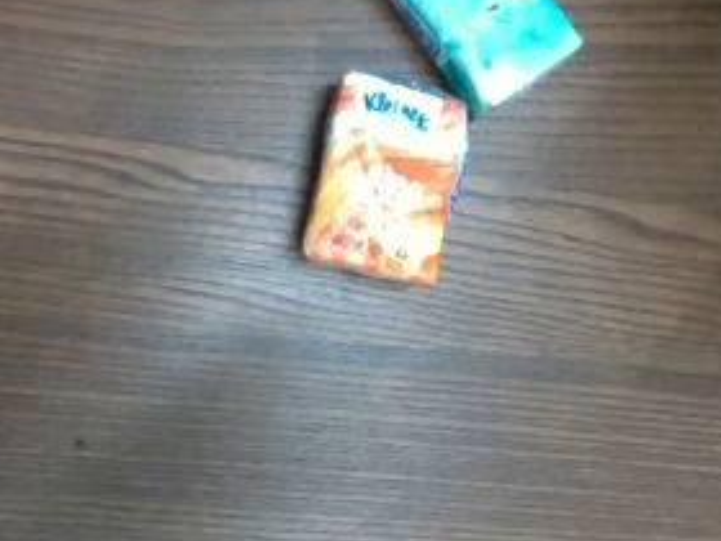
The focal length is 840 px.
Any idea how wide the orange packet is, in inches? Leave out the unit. 2.1
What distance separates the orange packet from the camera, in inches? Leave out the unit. 12.6
